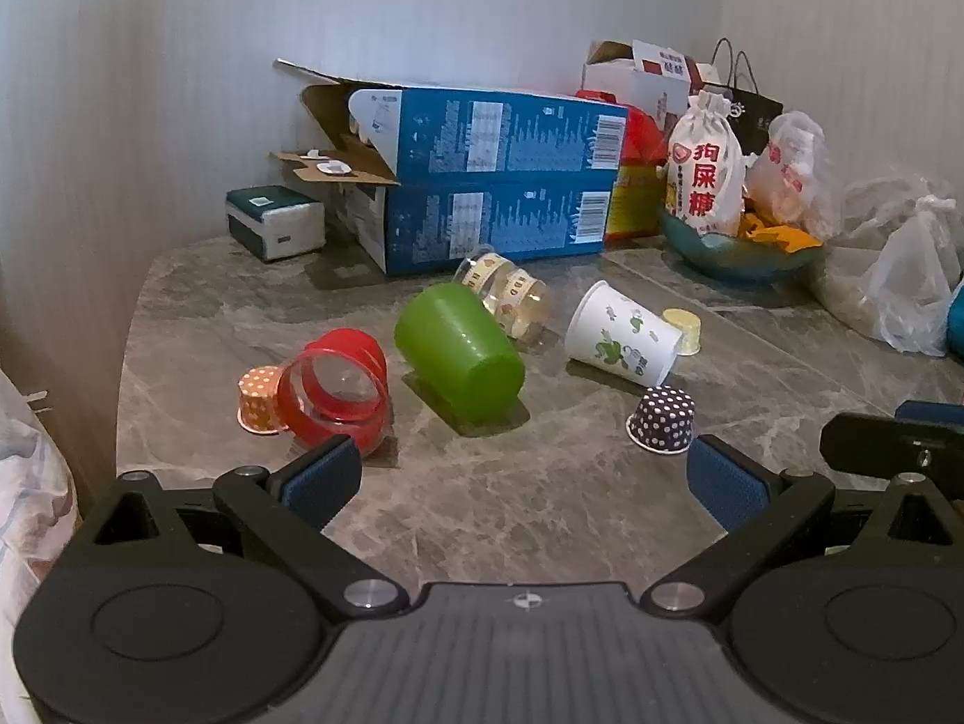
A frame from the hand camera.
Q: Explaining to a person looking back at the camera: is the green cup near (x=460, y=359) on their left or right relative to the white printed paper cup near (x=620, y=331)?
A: right
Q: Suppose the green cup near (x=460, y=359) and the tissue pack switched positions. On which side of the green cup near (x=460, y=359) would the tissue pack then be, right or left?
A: right
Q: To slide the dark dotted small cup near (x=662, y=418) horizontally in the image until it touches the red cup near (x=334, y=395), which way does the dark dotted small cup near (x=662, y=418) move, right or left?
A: left
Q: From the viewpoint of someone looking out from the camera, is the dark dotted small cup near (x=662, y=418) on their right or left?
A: right
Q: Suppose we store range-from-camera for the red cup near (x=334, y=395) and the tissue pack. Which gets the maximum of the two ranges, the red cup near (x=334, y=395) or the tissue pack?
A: the tissue pack
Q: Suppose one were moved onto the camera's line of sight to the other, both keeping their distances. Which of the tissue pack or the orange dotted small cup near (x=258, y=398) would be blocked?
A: the tissue pack
